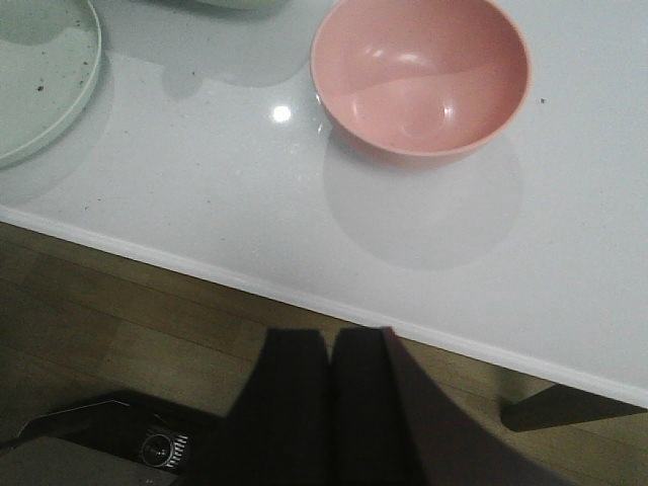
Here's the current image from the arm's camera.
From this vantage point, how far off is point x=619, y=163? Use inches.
The camera is 13.7 in from point x=619, y=163.
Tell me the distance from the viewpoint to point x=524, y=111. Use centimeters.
About 36.4 cm.
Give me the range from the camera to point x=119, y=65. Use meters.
It's roughly 0.378 m from the lens.
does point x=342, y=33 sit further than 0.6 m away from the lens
no
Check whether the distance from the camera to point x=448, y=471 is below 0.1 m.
yes
